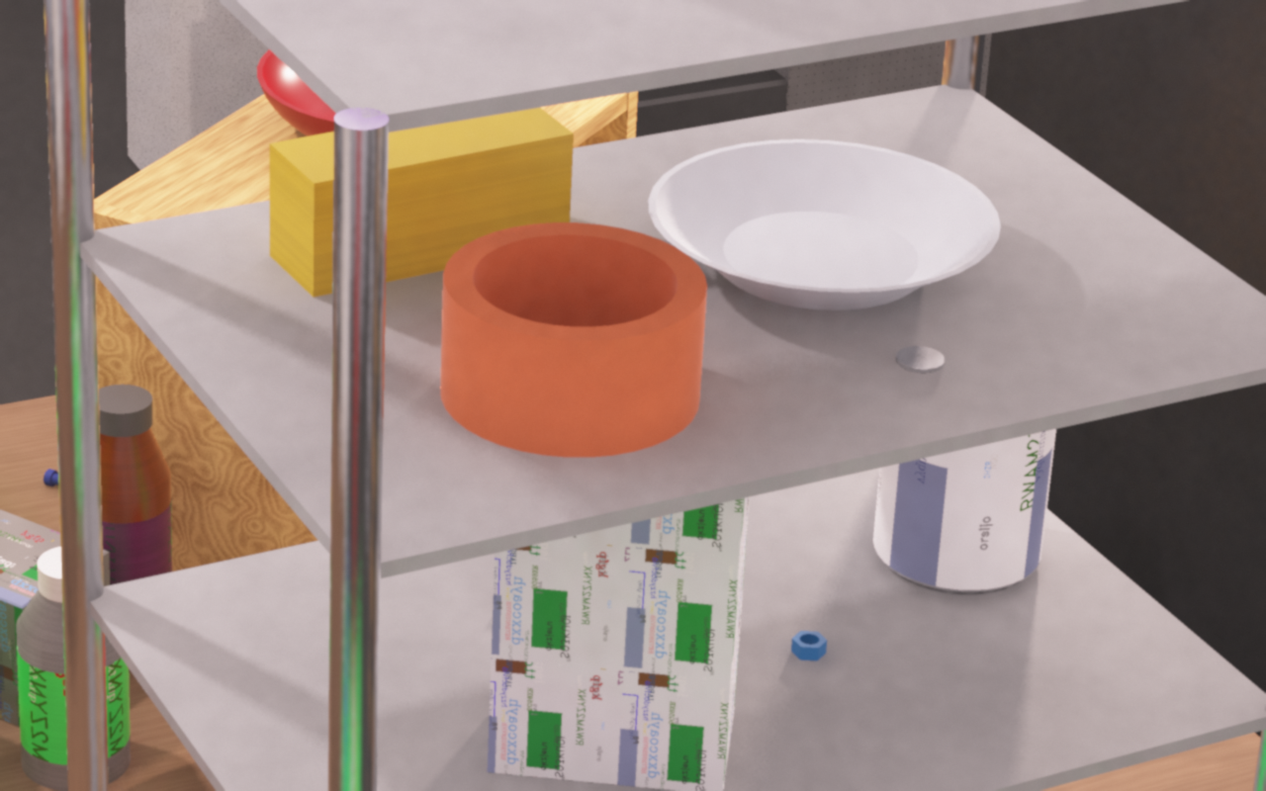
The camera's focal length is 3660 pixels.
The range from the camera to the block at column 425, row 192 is 1.44 m.
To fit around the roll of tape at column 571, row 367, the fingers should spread 0.10 m.
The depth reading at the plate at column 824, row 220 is 1.51 m.
